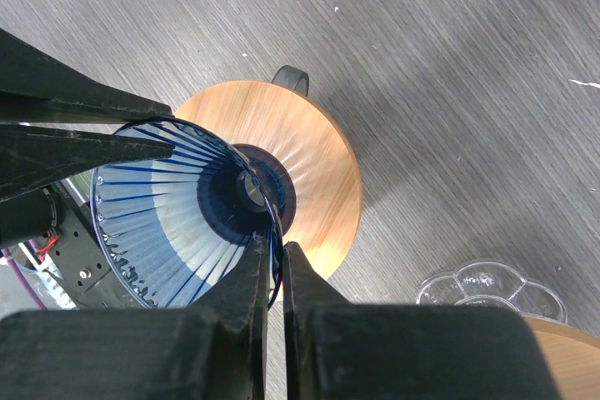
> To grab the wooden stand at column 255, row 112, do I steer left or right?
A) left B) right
A
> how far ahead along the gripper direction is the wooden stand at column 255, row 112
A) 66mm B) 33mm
A
